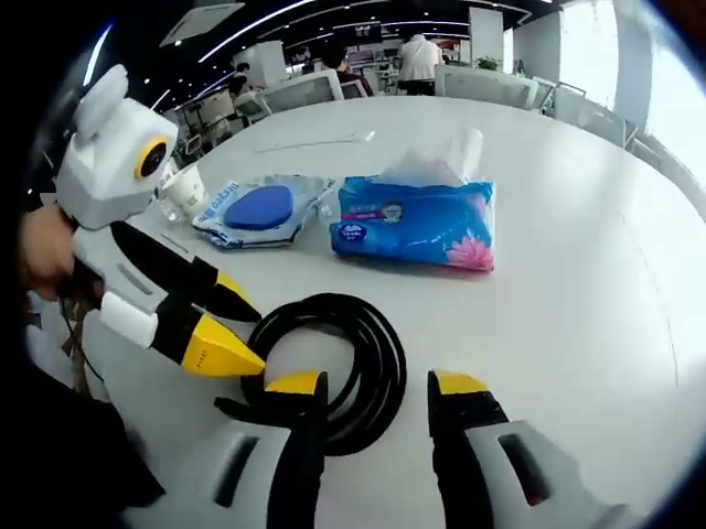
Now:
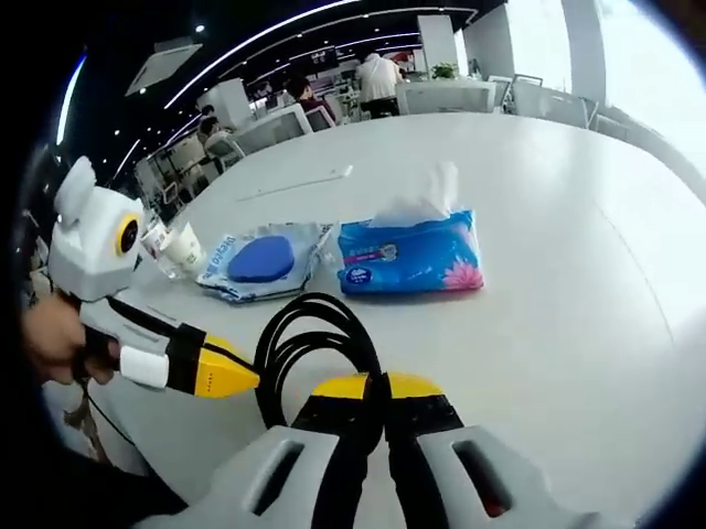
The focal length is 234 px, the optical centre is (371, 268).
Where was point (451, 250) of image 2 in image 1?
[463, 223]
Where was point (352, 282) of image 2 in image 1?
[343, 239]
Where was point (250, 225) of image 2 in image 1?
[258, 174]
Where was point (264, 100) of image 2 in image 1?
[301, 65]
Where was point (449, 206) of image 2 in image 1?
[468, 174]
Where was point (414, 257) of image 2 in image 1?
[419, 223]
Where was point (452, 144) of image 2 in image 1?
[483, 130]
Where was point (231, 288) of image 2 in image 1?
[222, 232]
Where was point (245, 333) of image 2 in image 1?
hidden
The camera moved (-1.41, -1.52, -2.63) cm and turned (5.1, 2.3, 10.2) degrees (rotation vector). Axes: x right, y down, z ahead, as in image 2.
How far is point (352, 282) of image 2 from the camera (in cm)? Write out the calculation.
Same point in image 1: (343, 239)
Lens distortion: small
With the camera's turn undone = (343, 239) rotated by (-5.1, -2.3, -10.2) degrees = (331, 266)
Disparity in x = 331 - 352 = -21 px
Pixels from centre = 331 - 371 = -40 px
Depth = (focal length * move right - pixels from centre * move ahead) / disparity = (234 * (-1.41) - (-40) * (-2.63)) / (-21) = (-329.94 - 105.2) / (-21) = -435.14 / (-21) = 20.7 cm
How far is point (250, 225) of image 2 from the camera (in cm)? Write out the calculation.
Same point in image 1: (258, 174)
Lens distortion: too large to triangulate
Depth: about 39.9 cm
